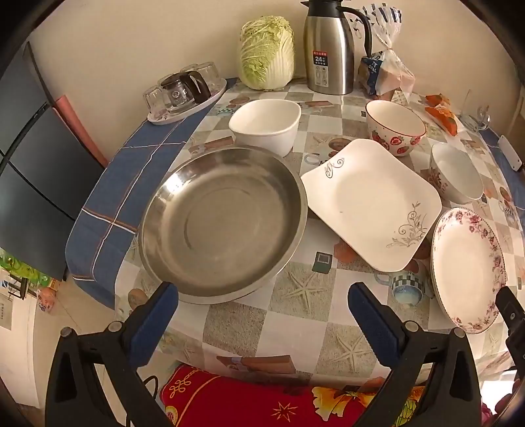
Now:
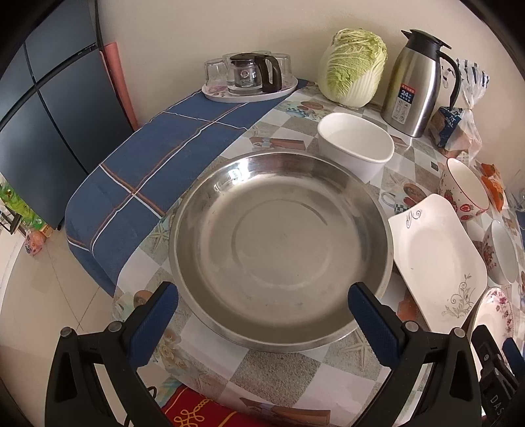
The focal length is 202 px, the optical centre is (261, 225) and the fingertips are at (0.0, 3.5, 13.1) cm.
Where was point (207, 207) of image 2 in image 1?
[161, 216]
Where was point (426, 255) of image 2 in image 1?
[356, 197]
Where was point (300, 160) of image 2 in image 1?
[223, 154]
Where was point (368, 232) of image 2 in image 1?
[286, 192]
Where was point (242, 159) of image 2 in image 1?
[179, 169]
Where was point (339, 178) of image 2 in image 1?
[255, 158]
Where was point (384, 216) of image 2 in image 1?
[296, 175]
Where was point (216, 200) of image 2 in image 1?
[166, 209]
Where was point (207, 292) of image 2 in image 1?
[173, 276]
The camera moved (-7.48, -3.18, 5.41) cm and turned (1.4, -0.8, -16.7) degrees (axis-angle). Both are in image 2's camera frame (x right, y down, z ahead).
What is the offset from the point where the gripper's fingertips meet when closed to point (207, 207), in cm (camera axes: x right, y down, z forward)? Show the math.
Same point in image 1: (161, 216)
Lens distortion: too large to triangulate
Estimated depth ≈ 24.3 cm
Right of the camera ≈ -6.7 cm
Down from the camera ≈ -2.2 cm
Offset = (right, down, depth) − fingertips = (-6.7, -2.2, 24.3) − (0.0, 3.5, 13.1) = (-6.7, -5.7, 11.2) cm
Would the fingertips close on that exact spot? no
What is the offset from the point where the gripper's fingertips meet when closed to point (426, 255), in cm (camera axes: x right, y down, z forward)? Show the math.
Same point in image 1: (356, 197)
Lens distortion: too large to triangulate
Estimated depth ≈ 19.5 cm
Right of the camera ≈ 21.3 cm
Down from the camera ≈ 3.9 cm
Offset = (right, down, depth) − fingertips = (21.3, 3.9, 19.5) − (0.0, 3.5, 13.1) = (21.3, 0.4, 6.4) cm
Would the fingertips close on that exact spot? no
